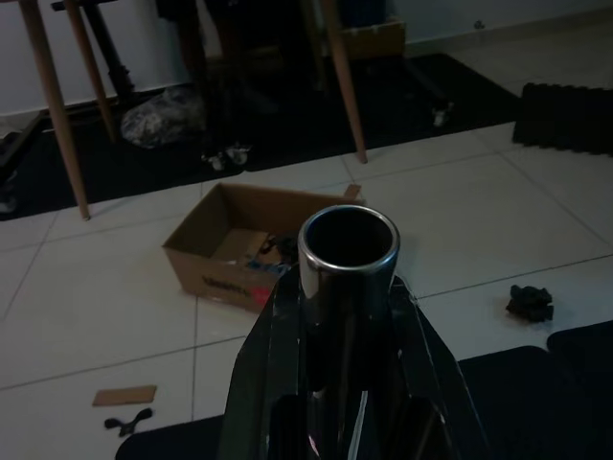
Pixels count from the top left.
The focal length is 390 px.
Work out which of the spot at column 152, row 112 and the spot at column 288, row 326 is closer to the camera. the spot at column 288, row 326
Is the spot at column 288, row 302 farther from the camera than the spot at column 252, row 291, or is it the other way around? the spot at column 252, row 291
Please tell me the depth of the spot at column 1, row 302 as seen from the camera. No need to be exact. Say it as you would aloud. one hundred eleven centimetres
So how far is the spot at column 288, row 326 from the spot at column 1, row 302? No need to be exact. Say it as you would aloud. one hundred thirty-seven centimetres
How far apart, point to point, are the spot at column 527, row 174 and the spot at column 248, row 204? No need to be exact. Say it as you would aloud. ninety-one centimetres
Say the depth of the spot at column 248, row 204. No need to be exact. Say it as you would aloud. one hundred thirteen centimetres
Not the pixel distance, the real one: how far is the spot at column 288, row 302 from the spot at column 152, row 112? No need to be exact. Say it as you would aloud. one hundred eighty-two centimetres
